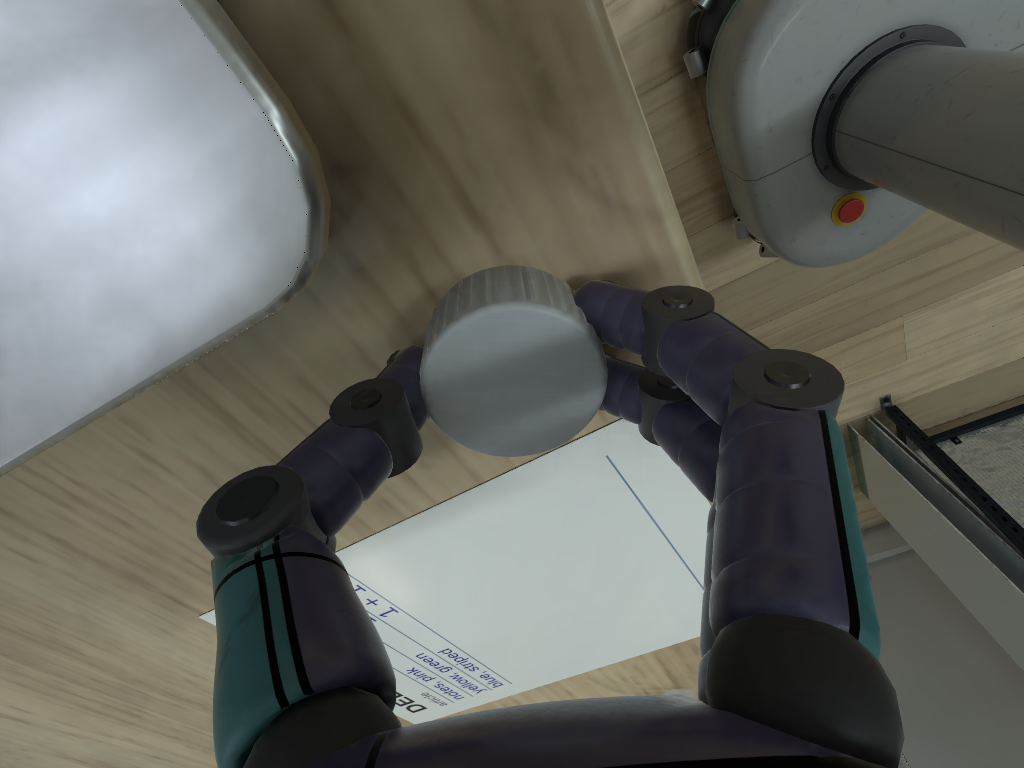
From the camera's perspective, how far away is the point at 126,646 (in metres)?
0.162

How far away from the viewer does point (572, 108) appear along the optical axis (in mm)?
75

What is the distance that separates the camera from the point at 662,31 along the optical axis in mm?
797

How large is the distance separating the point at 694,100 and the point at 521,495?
946 millimetres

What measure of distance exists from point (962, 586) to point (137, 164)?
5.235 ft

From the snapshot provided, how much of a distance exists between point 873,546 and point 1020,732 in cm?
50.2

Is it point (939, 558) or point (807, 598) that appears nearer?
point (807, 598)

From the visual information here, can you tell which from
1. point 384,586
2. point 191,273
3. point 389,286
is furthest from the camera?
point 384,586

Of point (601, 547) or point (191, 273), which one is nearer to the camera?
point (191, 273)

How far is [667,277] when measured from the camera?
3.61 inches

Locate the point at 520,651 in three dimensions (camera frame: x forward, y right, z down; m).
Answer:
(0.173, 0.003, 0.092)

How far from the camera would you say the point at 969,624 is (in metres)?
1.328

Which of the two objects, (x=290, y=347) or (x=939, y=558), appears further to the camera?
(x=939, y=558)

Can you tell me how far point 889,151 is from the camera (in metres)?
0.551

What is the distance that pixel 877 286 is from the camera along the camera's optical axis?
108.4 cm

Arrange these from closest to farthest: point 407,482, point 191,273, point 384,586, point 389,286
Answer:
point 191,273
point 389,286
point 407,482
point 384,586

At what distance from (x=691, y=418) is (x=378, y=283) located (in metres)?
0.058

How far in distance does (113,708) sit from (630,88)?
261 millimetres

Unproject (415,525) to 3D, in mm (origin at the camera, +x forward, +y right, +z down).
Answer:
(130, -25, 37)

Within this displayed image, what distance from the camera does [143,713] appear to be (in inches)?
7.54

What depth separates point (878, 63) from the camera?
23.34 inches

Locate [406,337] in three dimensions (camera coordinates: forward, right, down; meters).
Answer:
(0.097, -0.020, -0.009)

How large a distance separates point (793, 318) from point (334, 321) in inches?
48.54
